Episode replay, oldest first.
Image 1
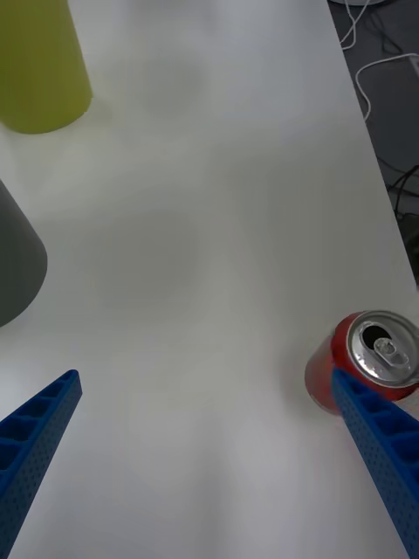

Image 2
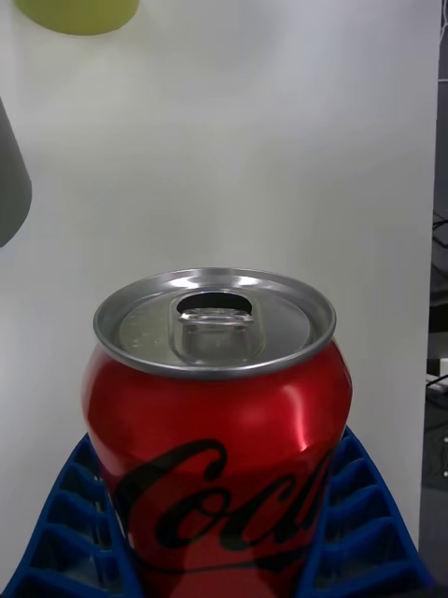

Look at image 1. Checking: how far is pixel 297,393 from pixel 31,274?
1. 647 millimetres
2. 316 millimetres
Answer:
2. 316 millimetres
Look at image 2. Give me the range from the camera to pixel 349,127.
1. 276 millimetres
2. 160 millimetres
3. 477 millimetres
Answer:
3. 477 millimetres
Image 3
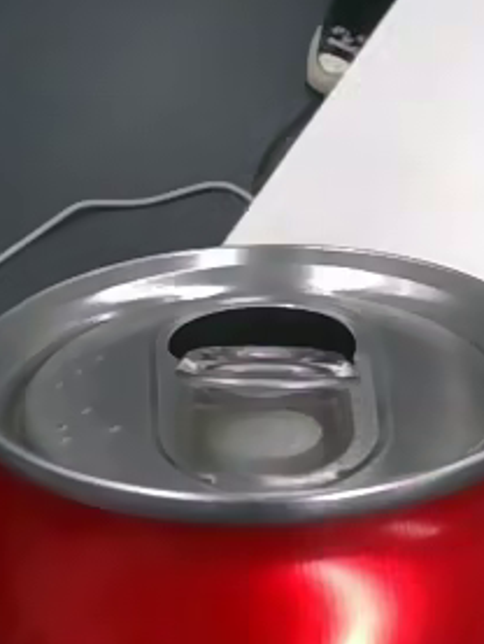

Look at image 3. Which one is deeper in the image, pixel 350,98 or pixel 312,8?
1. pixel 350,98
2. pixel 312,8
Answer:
2. pixel 312,8
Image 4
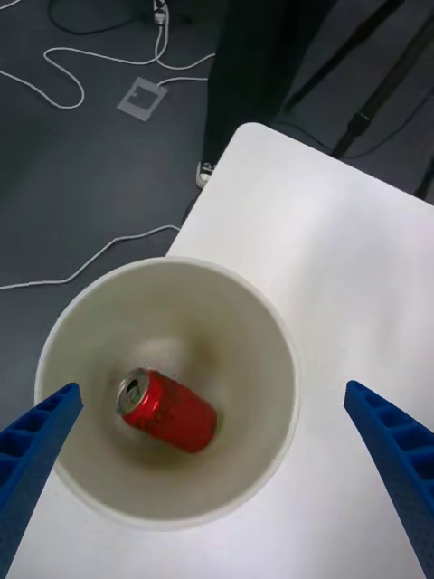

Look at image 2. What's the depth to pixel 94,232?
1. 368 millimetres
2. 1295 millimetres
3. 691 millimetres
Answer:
1. 368 millimetres
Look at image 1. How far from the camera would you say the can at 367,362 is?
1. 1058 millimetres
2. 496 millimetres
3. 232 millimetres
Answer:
3. 232 millimetres
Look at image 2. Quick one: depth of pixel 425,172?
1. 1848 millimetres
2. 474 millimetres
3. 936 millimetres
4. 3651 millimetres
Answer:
2. 474 millimetres
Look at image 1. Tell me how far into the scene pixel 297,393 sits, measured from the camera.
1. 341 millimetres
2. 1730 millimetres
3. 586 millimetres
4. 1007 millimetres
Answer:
1. 341 millimetres
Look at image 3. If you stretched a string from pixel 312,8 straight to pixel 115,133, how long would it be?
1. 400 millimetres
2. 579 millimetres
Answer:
1. 400 millimetres
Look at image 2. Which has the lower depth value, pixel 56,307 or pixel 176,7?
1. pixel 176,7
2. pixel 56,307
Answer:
2. pixel 56,307
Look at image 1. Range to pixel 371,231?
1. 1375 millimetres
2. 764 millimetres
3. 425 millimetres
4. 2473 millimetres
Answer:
3. 425 millimetres
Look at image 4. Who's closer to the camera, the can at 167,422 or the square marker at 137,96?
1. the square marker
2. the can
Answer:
2. the can
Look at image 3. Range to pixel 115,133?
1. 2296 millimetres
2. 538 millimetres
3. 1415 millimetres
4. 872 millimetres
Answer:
3. 1415 millimetres
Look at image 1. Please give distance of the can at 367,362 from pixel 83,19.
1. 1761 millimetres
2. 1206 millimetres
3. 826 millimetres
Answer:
3. 826 millimetres
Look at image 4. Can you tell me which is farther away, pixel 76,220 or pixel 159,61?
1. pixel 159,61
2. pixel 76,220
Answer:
1. pixel 159,61
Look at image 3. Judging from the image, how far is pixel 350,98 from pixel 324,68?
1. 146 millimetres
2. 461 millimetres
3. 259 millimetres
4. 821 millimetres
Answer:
4. 821 millimetres
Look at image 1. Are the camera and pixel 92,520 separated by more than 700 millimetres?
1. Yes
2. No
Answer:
2. No
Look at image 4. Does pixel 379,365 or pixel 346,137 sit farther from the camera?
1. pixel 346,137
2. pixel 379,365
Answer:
1. pixel 346,137
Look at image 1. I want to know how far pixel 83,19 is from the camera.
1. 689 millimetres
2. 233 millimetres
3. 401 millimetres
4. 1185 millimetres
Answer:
1. 689 millimetres
